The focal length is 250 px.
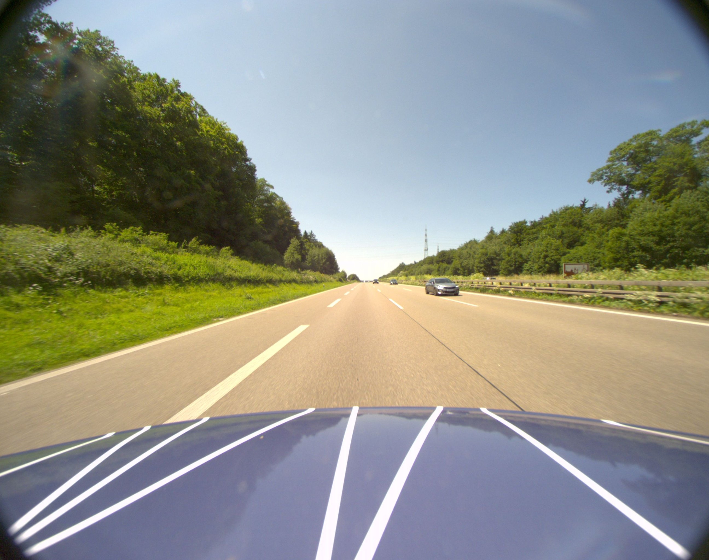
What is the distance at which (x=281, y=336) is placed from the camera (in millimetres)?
7528

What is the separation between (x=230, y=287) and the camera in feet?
68.5

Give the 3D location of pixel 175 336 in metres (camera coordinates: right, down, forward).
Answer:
(-5.97, 1.77, 8.23)

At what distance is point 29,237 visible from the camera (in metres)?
10.9

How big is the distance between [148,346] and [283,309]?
7.71 metres

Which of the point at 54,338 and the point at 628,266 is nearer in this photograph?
the point at 54,338

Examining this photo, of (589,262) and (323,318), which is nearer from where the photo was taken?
(323,318)

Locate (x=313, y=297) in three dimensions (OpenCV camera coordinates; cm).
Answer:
(-426, 143, 2517)

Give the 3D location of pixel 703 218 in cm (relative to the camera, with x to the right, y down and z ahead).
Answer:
(4518, -828, 3233)

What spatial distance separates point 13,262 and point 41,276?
2.63ft

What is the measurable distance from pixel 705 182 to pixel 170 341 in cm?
6111

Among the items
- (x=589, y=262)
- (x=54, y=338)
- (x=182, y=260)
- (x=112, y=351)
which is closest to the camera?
(x=112, y=351)

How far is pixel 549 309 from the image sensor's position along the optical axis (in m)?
11.5

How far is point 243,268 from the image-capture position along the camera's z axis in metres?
26.9

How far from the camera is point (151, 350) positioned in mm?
6561

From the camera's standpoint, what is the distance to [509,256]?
66.6 m

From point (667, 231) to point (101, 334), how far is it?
2243 inches

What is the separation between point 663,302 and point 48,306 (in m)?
21.4

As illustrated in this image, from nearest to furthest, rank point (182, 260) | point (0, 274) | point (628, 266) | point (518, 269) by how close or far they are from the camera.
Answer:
point (0, 274) < point (182, 260) < point (628, 266) < point (518, 269)

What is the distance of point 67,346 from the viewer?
6.24 meters

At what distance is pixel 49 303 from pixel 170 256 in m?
9.84

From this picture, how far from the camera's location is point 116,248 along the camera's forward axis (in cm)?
1422

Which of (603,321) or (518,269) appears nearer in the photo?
(603,321)
